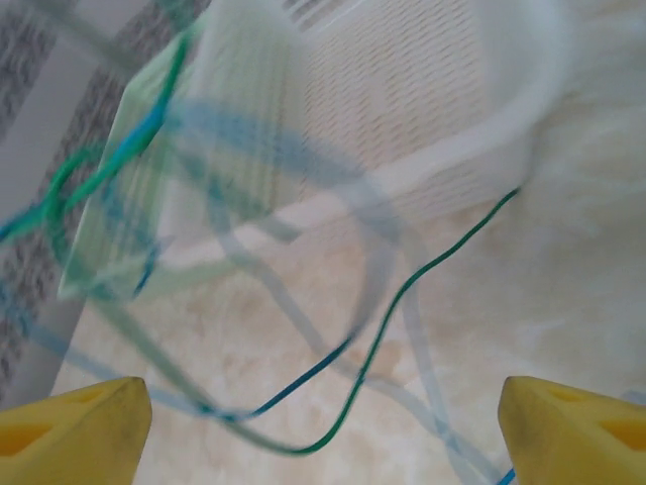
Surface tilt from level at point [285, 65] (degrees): 74°
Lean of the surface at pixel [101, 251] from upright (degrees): 6°
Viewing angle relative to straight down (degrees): 45°
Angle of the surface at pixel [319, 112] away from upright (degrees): 89°
